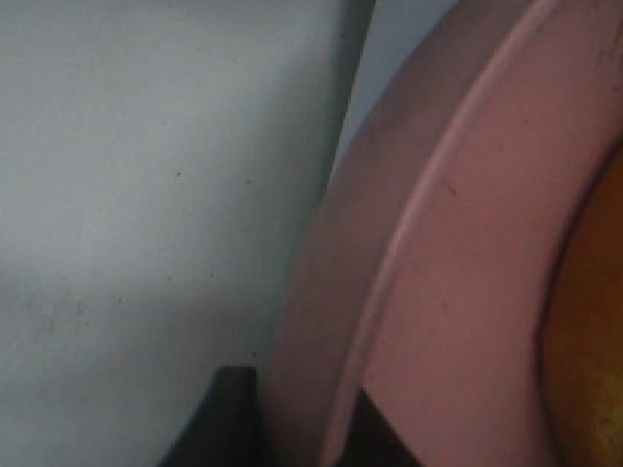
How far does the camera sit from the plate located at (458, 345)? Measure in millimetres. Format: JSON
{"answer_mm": 149}

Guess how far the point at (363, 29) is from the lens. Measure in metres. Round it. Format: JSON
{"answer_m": 0.22}

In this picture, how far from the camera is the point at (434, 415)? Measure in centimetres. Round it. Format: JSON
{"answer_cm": 15}

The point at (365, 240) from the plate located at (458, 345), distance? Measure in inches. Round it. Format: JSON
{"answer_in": 3}

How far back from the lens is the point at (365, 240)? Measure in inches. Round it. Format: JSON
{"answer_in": 3}

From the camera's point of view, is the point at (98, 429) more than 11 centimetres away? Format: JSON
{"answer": true}

